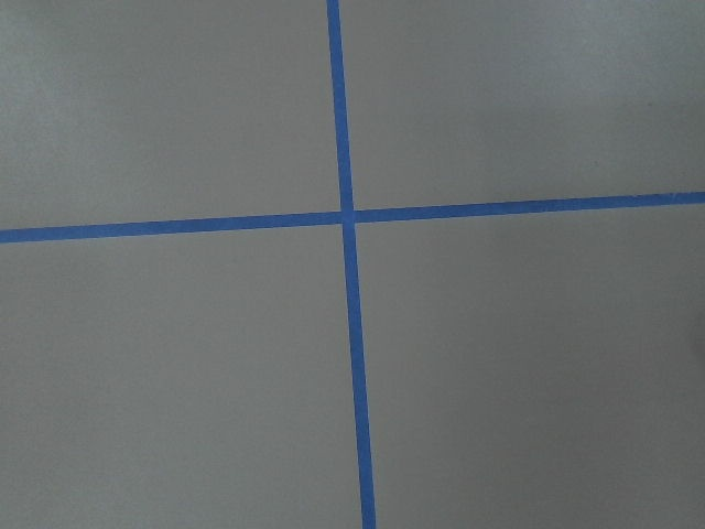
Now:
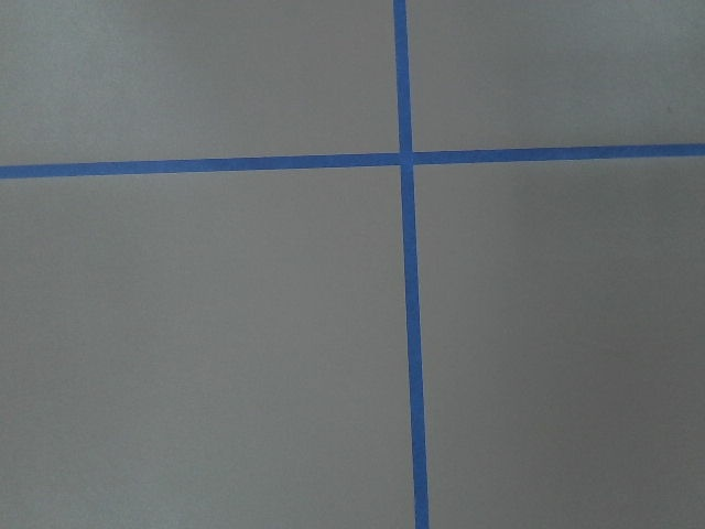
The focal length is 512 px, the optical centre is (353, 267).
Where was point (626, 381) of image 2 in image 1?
[564, 427]
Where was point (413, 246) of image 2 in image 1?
[356, 303]
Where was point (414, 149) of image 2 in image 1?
[355, 208]
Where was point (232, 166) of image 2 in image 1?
[174, 229]
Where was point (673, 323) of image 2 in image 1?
[606, 368]
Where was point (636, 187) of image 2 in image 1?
[566, 239]
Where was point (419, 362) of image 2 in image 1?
[365, 417]
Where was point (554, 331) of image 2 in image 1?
[495, 381]
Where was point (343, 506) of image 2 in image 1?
out of view
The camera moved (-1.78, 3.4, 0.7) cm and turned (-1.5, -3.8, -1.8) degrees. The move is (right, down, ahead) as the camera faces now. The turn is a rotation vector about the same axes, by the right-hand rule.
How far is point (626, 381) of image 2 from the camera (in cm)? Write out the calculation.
Match in image 1: (564, 427)
Lens distortion: small
Without the rotation = (564, 427) rotated by (1.5, 3.8, 1.8) degrees = (598, 424)
Parallax in y = 424 − 381 = 43 px
Pixels from centre = 424 − 267 = 157 px
Depth = (focal length × move down − pixels from centre × move ahead) / parallax = (512 × 3.4 − 157 × 0.7) / 43 = (1740.8 − 109.9) / 43 = 1630.9 / 43 = 37.9 cm
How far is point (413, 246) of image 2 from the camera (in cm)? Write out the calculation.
Match in image 1: (356, 303)
Lens distortion: small
Without the rotation = (356, 303) rotated by (1.5, 3.8, 1.8) degrees = (389, 290)
Parallax in y = 290 − 246 = 44 px
Pixels from centre = 290 − 267 = 23 px
Depth = (focal length × move down − pixels from centre × move ahead) / parallax = (512 × 3.4 − 23 × 0.7) / 44 = (1740.8 − 16.1) / 44 = 1724.7 / 44 = 39.2 cm
